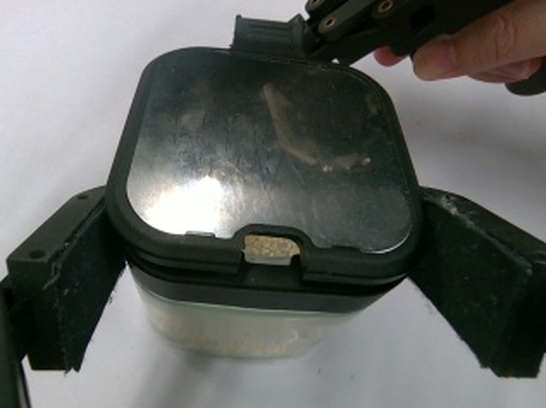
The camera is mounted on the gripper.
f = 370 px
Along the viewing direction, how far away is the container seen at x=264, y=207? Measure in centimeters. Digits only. 8.1
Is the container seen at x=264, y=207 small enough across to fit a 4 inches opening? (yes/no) yes
